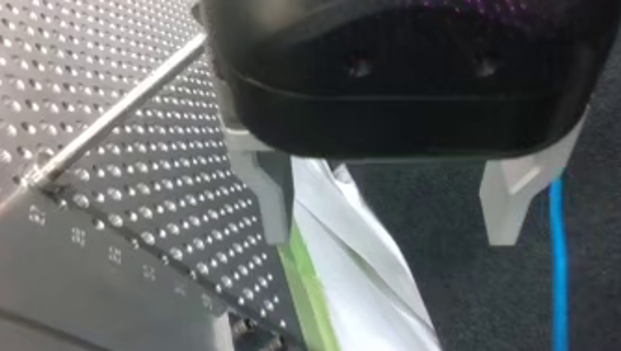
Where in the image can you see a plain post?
[123,103]

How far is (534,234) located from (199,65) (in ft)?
1.621

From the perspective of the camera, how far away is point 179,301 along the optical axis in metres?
0.287

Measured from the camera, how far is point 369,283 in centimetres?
60.2

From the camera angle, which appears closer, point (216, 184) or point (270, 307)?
point (270, 307)

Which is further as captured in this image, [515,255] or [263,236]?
[515,255]

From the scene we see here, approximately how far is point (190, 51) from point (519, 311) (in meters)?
0.594

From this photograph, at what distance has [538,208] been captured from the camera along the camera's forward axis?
78.2 centimetres

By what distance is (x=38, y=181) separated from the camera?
0.843 ft

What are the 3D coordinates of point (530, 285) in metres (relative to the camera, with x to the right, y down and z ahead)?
(0.285, 0.142, 0.711)

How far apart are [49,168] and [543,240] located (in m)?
0.656

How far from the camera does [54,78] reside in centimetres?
32.9

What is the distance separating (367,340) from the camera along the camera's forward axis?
47.8 cm

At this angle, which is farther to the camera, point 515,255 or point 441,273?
point 441,273

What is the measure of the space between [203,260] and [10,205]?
0.120 metres

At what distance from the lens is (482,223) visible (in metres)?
0.824

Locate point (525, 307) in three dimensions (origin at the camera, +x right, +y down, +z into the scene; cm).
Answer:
(27.1, 16.7, 69.3)

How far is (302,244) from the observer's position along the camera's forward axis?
1.618 ft
